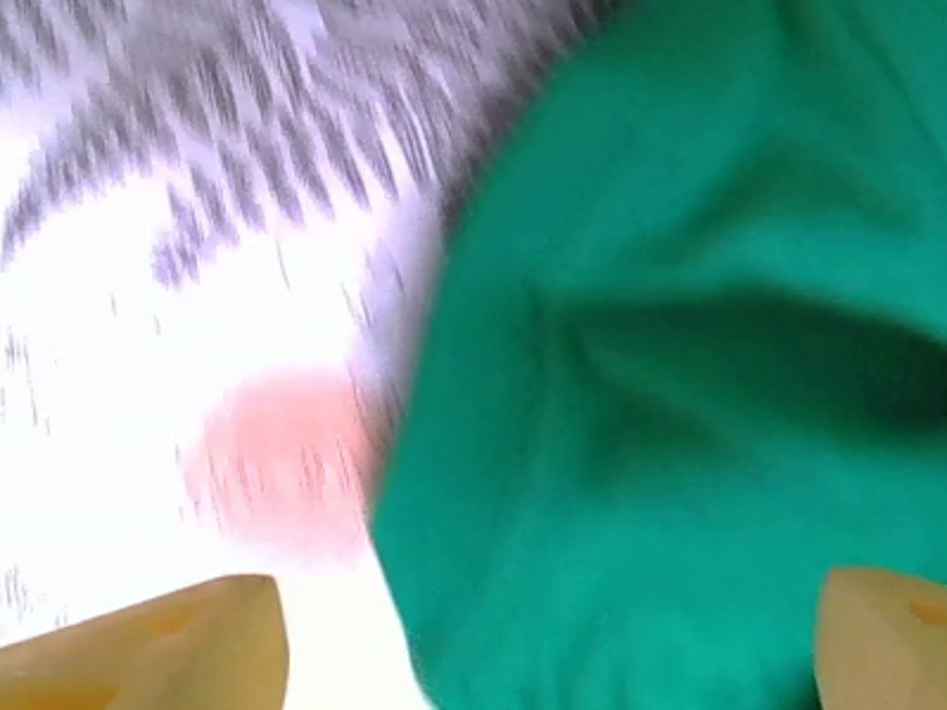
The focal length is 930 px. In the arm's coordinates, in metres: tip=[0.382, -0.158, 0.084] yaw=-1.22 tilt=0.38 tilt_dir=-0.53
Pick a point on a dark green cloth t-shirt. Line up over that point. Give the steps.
Dark green cloth t-shirt: pixel (876, 260)
Going straight down, the gripper lands at: (434, 404)
Offset right in the image ~ 0.077 m
Offset up in the image ~ 0.021 m
Image right, in the arm's axes = (cos(yaw), sin(yaw)) = (cos(-1.22), sin(-1.22)) = (0.344, -0.939)
Image up, in the arm's axes = (-sin(yaw), cos(yaw)) = (0.939, 0.344)
Move = offset right * image right + offset up * image up = 0.077 * (0.344, -0.939) + 0.021 * (0.939, 0.344) = (0.046, -0.065) m
Goal = tip + move = (0.382, -0.158) + (0.046, -0.065) = (0.428, -0.223) m
Distance to move = sqrt(0.046**2 + (-0.065)**2) = 0.080 m
Lined up already (within 0.02 m)? 0.080 >= 0.02, so no
